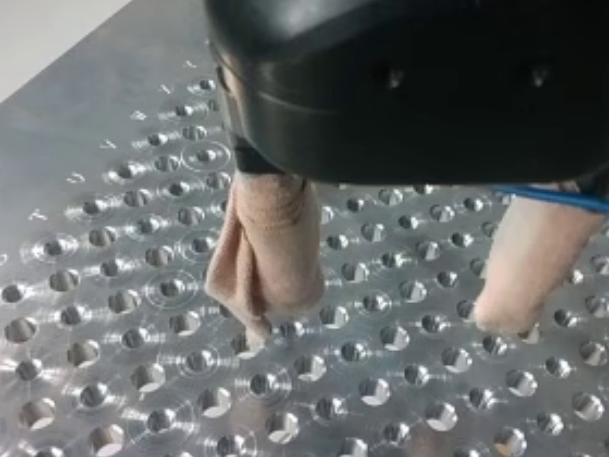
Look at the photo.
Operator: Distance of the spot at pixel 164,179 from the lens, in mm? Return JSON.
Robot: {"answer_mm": 244}
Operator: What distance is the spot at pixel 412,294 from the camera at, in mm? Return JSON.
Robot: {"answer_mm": 214}
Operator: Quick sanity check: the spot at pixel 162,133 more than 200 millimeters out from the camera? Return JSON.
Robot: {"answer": true}
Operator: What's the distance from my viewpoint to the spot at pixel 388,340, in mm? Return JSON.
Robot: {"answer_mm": 202}
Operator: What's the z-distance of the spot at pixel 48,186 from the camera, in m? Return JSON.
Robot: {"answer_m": 0.239}
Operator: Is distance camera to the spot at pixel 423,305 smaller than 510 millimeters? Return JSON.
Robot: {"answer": true}
